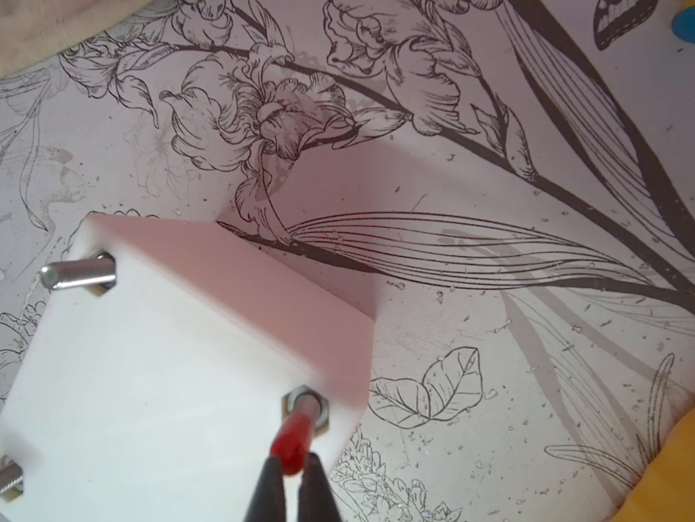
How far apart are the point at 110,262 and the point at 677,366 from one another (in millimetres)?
254

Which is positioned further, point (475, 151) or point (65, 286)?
point (475, 151)

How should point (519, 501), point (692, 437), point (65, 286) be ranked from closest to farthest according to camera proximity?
point (65, 286) < point (692, 437) < point (519, 501)

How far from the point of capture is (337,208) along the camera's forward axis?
0.746 ft

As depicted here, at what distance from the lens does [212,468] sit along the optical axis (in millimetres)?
124

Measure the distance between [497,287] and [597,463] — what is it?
93mm

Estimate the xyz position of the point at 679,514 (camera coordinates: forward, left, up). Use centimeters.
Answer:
(18.5, -12.8, -9.2)

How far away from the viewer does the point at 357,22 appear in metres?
0.222

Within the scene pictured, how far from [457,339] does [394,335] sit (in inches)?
1.27

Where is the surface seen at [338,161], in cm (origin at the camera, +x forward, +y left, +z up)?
(22.6, 0.7, 5.1)

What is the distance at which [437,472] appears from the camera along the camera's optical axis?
0.758 ft

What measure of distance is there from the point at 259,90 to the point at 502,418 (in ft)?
0.689

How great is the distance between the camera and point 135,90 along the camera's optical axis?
0.232m

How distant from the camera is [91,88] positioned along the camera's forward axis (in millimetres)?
234

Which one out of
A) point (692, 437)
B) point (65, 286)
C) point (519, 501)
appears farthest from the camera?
point (519, 501)

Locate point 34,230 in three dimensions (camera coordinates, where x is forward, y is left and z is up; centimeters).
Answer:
(24.2, 20.7, 1.9)

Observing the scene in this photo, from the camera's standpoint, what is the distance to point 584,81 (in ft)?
0.710

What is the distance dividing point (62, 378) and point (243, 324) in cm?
6.8

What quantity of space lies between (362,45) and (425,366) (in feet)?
0.540

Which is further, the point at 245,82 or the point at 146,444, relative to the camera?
the point at 245,82

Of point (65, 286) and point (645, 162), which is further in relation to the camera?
point (645, 162)

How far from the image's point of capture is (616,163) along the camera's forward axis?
21.7 centimetres

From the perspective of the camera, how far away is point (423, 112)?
222 mm
